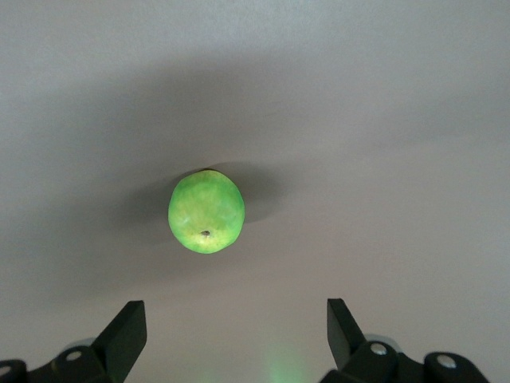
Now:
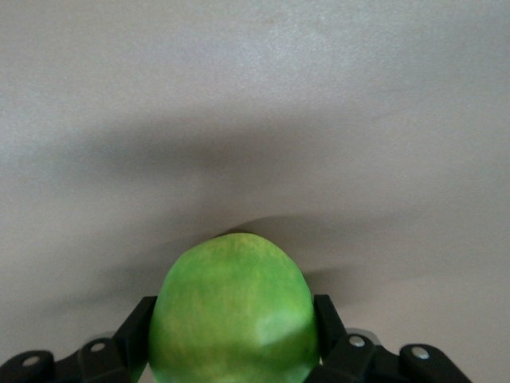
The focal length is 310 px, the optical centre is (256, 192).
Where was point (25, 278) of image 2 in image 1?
[95, 193]
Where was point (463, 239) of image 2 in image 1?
[317, 173]
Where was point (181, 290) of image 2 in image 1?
[180, 192]
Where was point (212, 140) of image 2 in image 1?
[192, 124]
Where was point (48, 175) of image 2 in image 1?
[109, 140]
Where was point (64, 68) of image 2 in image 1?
[118, 88]
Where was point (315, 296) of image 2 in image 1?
on the gripper
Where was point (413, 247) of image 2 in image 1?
[293, 177]
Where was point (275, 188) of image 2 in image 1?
[223, 147]
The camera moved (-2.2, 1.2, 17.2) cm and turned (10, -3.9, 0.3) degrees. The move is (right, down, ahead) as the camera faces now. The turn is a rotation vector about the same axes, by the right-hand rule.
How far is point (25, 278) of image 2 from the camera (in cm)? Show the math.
Match in image 1: (95, 193)
Lens distortion: small
Corrected for the turn = (95, 193) rotated by (-10, 3.9, -0.3) degrees = (119, 248)
Disparity in x = 119 − 25 = 94 px
Pixels from centre = 119 − 256 = -137 px
Depth = (focal length × move right − pixels from centre × move ahead) / disparity = (310 × (-2.2) − (-137) × 17.2) / 94 = (-682 − (-2356.4)) / 94 = 1674.4 / 94 = 17.8 cm
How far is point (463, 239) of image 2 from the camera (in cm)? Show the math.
Match in image 1: (317, 173)
Lens distortion: small
Corrected for the turn = (317, 173) rotated by (-10, 3.9, -0.3) degrees = (340, 227)
Disparity in x = 340 − 463 = -123 px
Pixels from centre = 340 − 256 = 84 px
Depth = (focal length × move right − pixels from centre × move ahead) / disparity = (310 × (-2.2) − 84 × 17.2) / (-123) = (-682 − 1444.8) / (-123) = -2126.8 / (-123) = 17.3 cm
